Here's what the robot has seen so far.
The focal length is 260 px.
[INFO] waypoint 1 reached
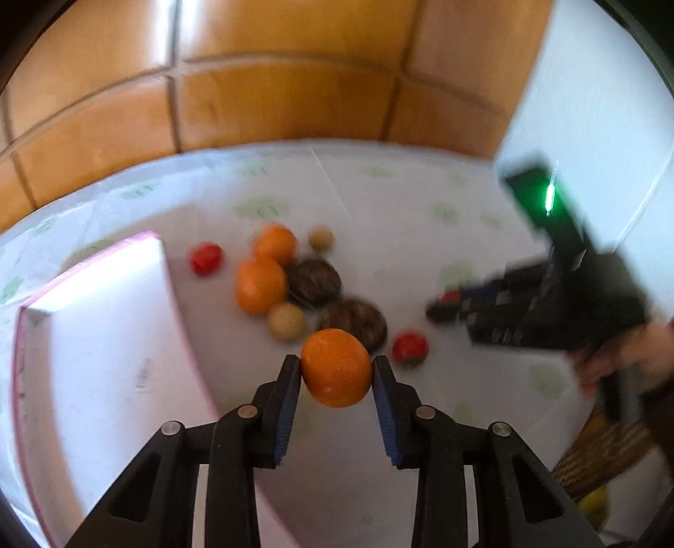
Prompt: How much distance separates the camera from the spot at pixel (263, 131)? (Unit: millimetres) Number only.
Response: 361

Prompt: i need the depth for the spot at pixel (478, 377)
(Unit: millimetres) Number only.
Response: 185

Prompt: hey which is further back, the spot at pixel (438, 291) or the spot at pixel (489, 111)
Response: spot at pixel (489, 111)

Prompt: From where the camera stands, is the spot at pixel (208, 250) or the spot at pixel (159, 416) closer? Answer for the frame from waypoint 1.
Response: spot at pixel (159, 416)

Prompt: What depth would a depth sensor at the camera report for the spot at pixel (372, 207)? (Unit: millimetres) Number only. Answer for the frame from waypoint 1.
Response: 296

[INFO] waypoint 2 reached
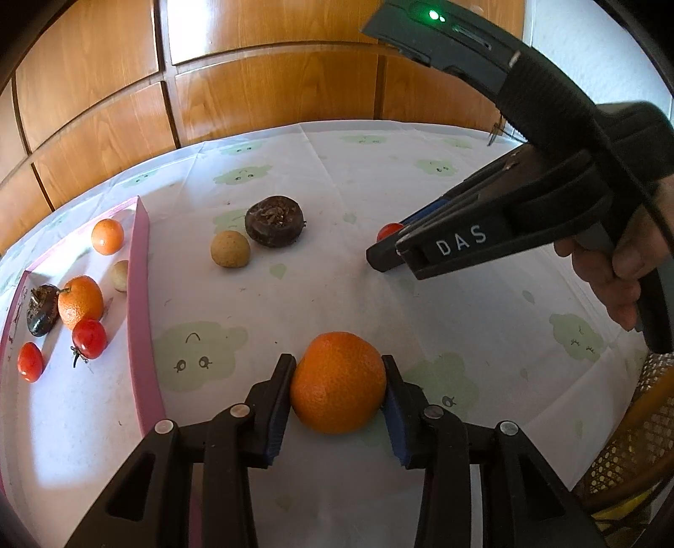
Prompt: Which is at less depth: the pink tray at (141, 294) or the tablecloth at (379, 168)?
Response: pink tray

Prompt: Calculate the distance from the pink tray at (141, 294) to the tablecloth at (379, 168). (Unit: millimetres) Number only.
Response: 267

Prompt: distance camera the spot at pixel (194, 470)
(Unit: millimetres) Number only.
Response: 84

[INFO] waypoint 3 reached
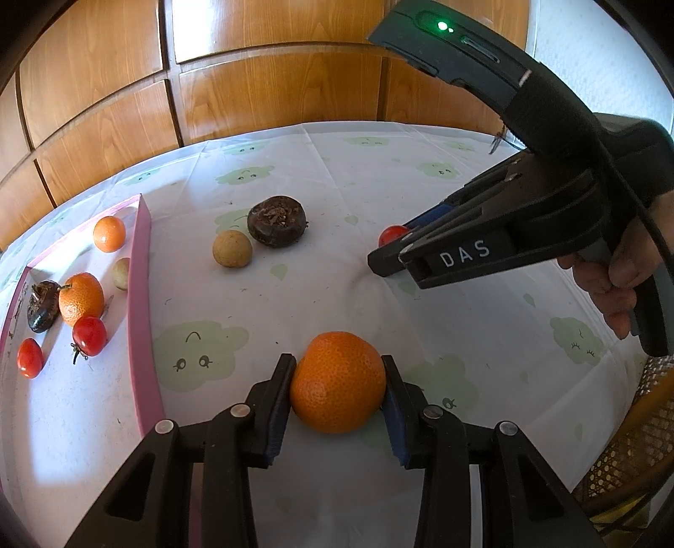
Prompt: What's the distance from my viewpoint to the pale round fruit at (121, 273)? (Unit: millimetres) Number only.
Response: 132

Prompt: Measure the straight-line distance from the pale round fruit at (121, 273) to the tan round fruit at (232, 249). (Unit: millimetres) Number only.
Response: 84

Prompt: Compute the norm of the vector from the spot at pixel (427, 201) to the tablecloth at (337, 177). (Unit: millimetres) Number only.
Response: 96

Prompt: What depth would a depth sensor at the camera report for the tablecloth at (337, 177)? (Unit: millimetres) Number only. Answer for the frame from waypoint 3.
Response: 254

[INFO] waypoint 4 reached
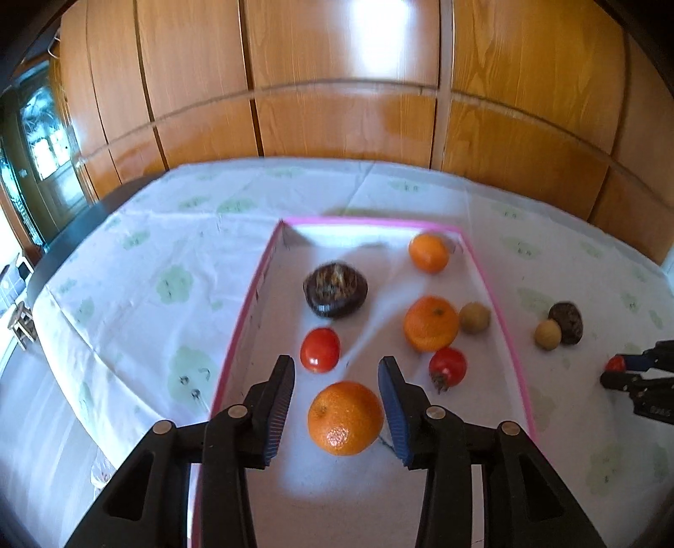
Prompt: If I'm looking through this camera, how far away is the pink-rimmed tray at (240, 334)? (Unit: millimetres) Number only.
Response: 165

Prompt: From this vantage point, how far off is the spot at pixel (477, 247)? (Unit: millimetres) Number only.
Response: 265

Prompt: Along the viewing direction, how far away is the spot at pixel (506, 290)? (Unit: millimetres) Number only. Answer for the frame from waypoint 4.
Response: 221

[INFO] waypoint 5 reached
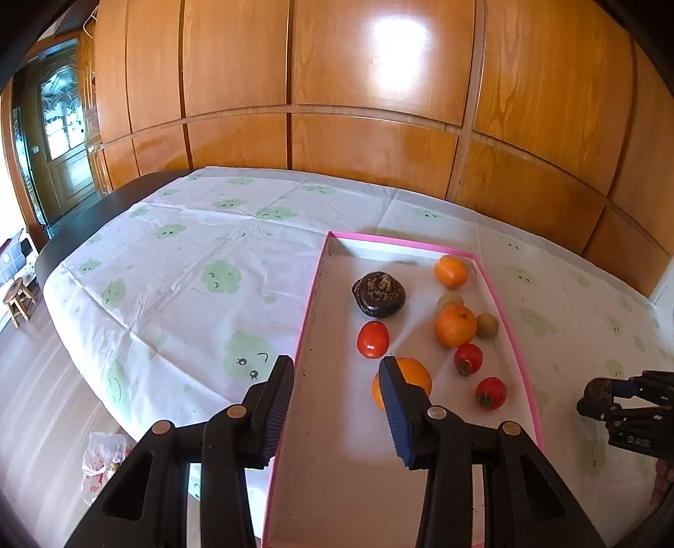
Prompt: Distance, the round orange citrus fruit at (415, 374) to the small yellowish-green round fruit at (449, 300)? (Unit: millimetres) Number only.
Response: 103

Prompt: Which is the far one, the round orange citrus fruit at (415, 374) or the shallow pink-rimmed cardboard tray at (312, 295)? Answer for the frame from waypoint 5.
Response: shallow pink-rimmed cardboard tray

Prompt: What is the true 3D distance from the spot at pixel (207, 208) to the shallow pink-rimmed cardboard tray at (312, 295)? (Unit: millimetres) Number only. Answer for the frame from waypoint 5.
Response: 318

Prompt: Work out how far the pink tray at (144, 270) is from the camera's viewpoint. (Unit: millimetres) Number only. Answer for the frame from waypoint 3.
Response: 151

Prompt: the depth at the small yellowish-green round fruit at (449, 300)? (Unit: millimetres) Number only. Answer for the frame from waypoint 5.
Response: 230

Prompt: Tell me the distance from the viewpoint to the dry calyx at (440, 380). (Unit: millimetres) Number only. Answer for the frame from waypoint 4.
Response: 145

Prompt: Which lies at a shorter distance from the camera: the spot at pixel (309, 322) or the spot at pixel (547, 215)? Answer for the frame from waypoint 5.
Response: spot at pixel (309, 322)

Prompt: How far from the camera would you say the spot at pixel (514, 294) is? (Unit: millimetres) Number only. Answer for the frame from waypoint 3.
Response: 160

